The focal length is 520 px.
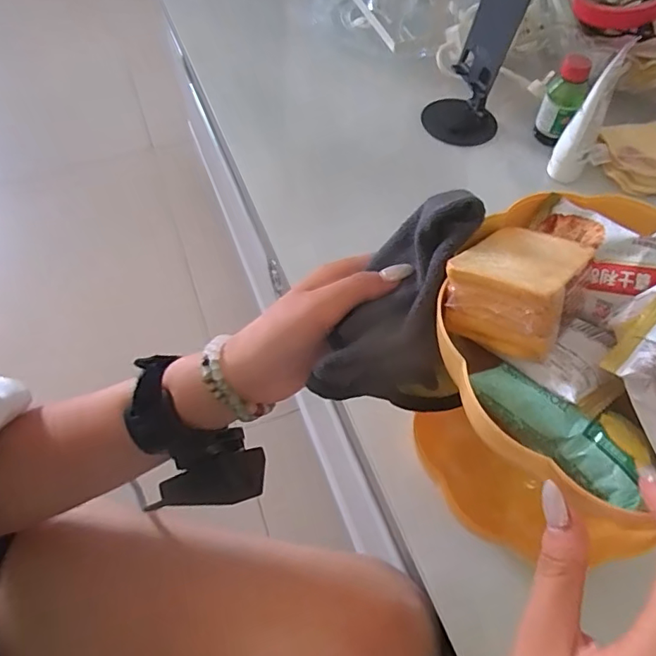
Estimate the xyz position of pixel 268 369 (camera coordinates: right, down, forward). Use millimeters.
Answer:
(-32, 22, 308)

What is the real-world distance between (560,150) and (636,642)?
484mm

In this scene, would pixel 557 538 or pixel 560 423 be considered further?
pixel 560 423

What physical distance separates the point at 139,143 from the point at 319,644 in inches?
54.10

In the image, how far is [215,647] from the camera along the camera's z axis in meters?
0.336

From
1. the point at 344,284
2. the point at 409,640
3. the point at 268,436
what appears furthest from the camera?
the point at 268,436

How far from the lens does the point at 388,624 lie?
0.332m

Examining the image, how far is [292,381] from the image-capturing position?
32.0 cm

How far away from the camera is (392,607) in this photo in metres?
0.339

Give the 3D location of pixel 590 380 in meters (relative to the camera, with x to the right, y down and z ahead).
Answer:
(0.127, 0.024, 0.242)

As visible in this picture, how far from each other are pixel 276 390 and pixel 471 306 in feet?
0.434

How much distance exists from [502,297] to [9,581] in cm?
39.6

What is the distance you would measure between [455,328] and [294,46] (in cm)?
97.1

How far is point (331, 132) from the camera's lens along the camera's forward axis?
1202mm

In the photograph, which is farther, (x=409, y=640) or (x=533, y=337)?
(x=409, y=640)

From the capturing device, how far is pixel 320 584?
0.347 m

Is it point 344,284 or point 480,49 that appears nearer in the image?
point 344,284

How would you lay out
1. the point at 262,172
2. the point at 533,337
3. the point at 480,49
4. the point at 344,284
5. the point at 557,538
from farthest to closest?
the point at 262,172, the point at 480,49, the point at 344,284, the point at 533,337, the point at 557,538

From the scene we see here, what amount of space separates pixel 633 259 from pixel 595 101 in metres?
0.277

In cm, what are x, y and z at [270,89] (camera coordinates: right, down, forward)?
(-12.3, -53.5, 115.3)

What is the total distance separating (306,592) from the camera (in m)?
0.345

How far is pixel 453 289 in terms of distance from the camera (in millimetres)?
253

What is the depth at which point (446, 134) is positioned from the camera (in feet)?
1.974
